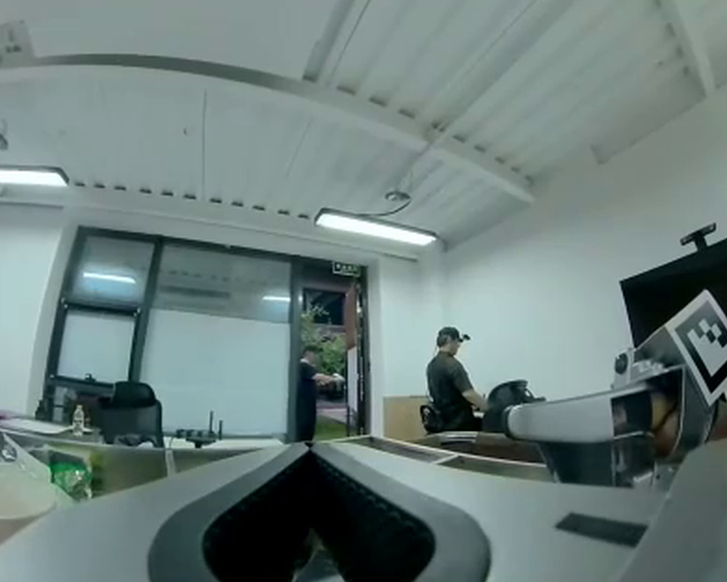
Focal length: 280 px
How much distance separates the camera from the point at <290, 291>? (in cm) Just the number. 340.6
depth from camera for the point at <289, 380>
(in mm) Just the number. 3038
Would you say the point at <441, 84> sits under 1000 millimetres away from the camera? No.
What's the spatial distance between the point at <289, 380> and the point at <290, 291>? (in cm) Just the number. 109.5
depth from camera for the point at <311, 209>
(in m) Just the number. 3.130
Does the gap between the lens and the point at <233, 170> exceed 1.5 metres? Yes.
